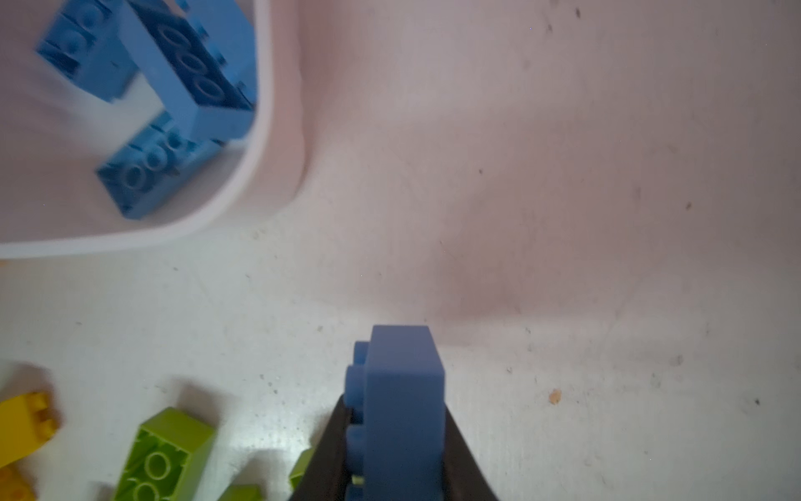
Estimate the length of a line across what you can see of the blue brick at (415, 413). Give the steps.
True size: about 1.9 cm
Opposite edges: (363, 413), (445, 413)
Size in the image = 445 - 363 = 82 px
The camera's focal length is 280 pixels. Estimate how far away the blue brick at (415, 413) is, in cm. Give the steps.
Depth = focal length * true size / size in the image = 280 * 1.9 / 82 = 6.5 cm
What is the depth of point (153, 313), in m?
0.169
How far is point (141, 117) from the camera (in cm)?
16.8
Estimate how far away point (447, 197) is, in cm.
15.7
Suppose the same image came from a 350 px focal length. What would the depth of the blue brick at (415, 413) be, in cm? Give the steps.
Depth = focal length * true size / size in the image = 350 * 1.9 / 82 = 8.1 cm
